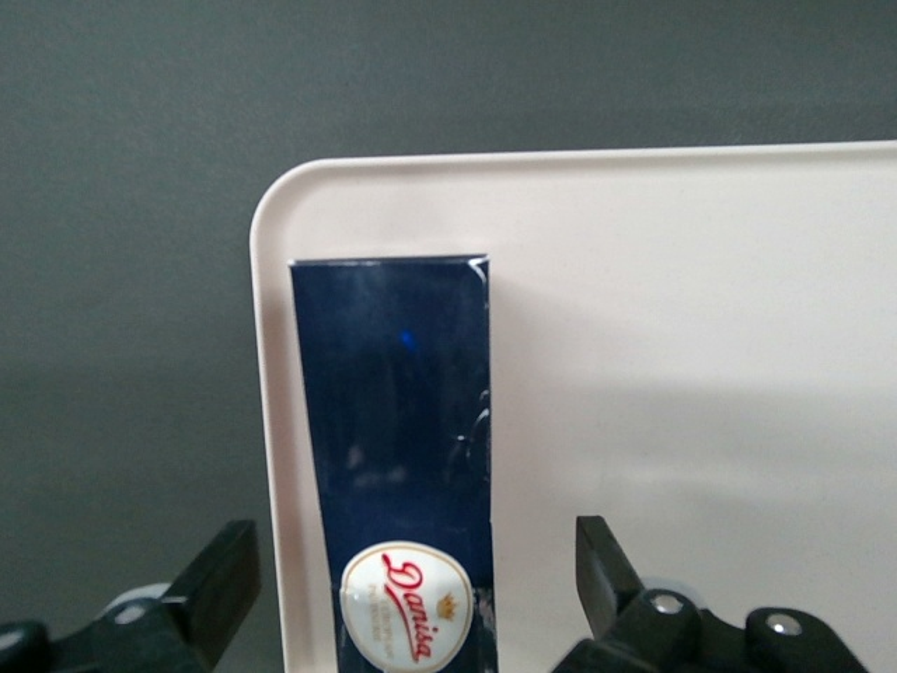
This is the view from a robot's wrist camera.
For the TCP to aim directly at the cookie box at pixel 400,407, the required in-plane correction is 0.2 centimeters to the left and 3.8 centimeters up.
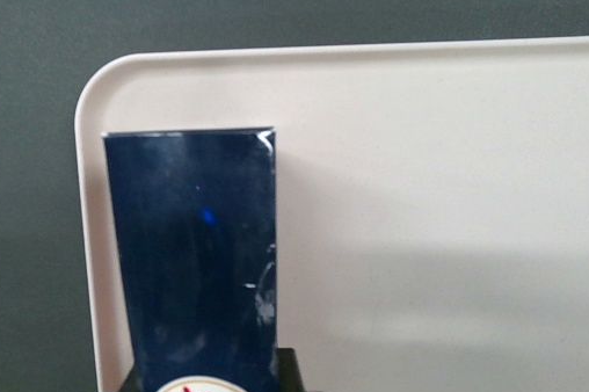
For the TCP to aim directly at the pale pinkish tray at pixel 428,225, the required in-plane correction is 10.2 centimeters to the right and 4.0 centimeters up.
